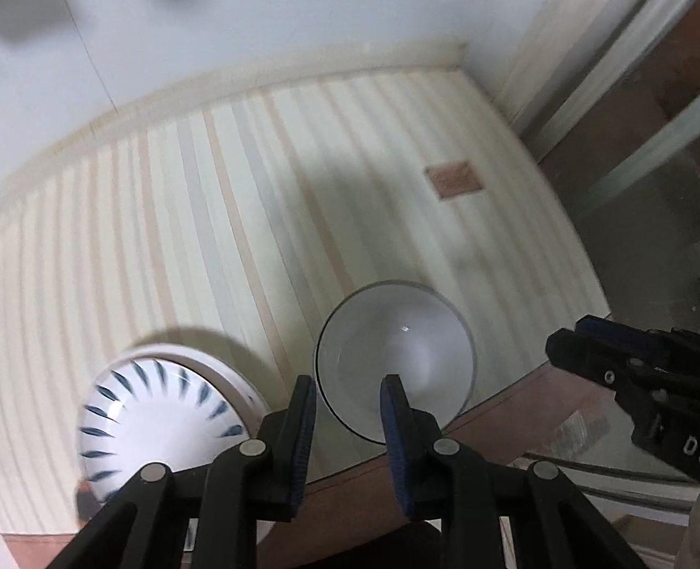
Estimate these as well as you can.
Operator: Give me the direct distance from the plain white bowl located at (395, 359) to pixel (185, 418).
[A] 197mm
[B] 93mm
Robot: [A]
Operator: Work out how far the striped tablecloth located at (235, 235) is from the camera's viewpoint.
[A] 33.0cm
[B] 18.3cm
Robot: [A]
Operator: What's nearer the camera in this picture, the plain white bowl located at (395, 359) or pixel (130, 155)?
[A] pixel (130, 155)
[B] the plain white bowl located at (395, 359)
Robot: [B]
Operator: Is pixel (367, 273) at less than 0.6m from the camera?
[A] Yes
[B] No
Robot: [A]
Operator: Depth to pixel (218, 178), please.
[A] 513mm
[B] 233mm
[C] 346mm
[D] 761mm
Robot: [C]
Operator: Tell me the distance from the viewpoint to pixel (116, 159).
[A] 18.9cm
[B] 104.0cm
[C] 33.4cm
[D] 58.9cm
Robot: [C]
